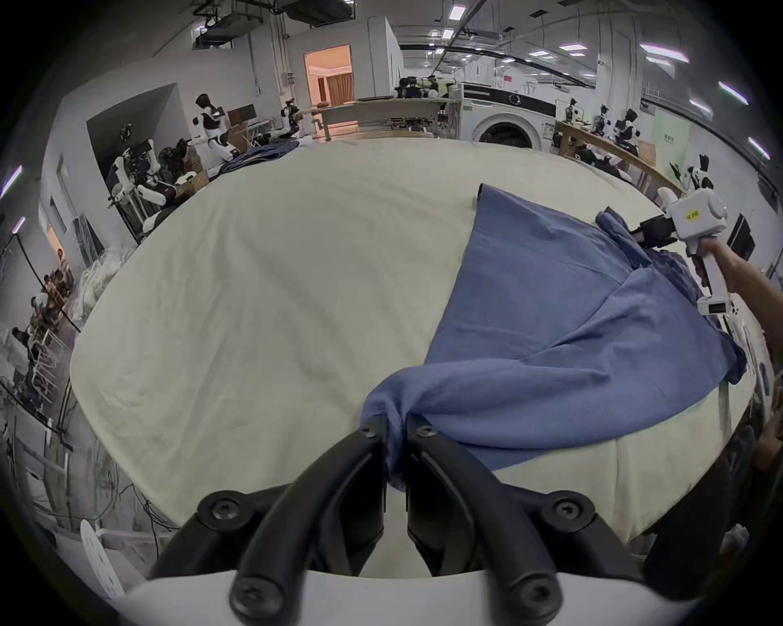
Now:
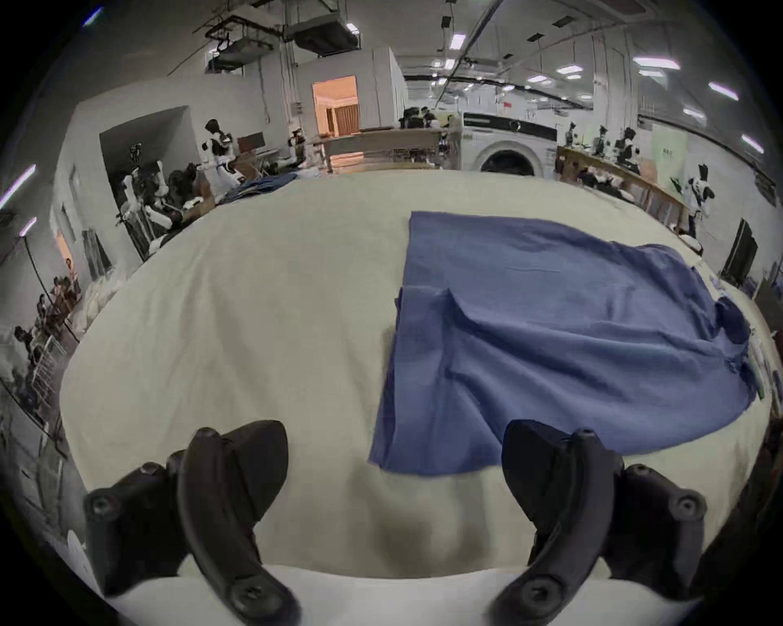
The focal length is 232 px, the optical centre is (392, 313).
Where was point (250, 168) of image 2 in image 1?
[242, 140]
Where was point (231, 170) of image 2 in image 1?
[223, 143]
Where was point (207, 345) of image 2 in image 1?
[248, 284]
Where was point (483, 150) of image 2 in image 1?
[482, 122]
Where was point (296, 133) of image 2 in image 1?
[289, 103]
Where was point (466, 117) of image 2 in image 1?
[466, 89]
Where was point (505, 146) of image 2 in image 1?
[503, 118]
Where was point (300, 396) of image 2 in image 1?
[348, 309]
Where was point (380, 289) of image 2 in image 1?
[402, 233]
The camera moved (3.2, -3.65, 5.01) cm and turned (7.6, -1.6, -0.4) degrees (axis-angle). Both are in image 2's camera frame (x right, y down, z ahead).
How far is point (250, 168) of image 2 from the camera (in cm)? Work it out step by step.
Match in image 1: (242, 140)
Lens distortion: too large to triangulate
Depth by eye ≈ 310.7 cm
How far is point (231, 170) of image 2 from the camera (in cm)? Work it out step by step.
Match in image 1: (223, 143)
Lens distortion: too large to triangulate
Depth by eye ≈ 246.0 cm
